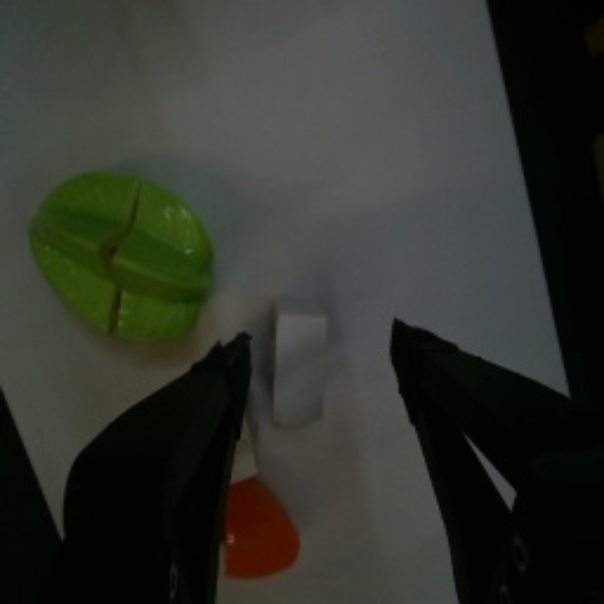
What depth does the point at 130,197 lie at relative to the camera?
144 mm

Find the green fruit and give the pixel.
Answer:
(123, 253)

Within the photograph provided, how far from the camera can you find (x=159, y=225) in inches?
5.77

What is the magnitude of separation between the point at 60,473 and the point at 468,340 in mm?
204

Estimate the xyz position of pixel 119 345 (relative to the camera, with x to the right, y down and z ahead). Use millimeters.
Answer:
(-84, 15, 167)

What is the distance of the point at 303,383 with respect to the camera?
16.1 cm

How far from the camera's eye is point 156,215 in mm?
146

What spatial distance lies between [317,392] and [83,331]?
0.11 metres

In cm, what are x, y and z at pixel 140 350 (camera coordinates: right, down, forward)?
(-7.5, 1.7, 16.9)

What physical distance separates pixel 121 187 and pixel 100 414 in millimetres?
79

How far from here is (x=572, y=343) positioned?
0.20 meters

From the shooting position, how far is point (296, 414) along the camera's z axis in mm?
162

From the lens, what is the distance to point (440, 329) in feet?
0.62

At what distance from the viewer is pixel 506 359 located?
19.6 cm
